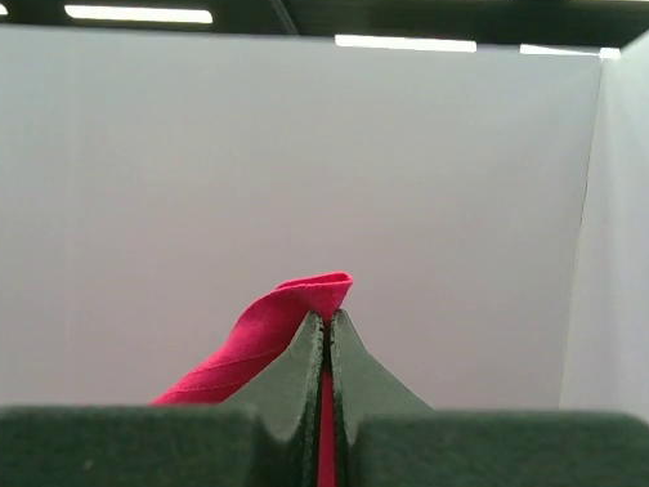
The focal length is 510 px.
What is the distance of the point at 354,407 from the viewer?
7.7 centimetres

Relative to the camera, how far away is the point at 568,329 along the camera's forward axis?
30.04 inches

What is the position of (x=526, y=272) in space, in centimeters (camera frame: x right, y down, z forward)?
(30.6, 4.4, 76.0)

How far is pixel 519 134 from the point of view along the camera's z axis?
74.4 centimetres

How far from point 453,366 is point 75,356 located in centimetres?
63.6

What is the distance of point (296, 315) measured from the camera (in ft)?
0.493

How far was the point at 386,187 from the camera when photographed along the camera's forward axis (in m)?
0.779

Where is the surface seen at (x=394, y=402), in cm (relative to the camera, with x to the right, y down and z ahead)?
(1.1, 2.6, 8.1)

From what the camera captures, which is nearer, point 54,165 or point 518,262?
point 518,262

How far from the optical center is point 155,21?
12.132ft

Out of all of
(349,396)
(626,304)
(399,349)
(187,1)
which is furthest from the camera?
(187,1)

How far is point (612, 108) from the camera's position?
686 mm

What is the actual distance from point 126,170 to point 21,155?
0.185m

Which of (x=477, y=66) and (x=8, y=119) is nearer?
(x=477, y=66)

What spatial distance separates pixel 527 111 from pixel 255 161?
416 millimetres

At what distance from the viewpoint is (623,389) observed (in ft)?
1.929

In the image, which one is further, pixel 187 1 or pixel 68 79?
pixel 187 1

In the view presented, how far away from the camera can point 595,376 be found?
2.179ft

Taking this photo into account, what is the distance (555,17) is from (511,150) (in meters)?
3.135

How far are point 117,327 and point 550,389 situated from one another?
0.710 meters

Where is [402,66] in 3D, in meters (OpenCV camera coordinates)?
(0.117, -0.266, 0.762)

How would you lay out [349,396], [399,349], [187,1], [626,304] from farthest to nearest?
[187,1] > [399,349] > [626,304] > [349,396]

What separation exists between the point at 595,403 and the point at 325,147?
0.524 m
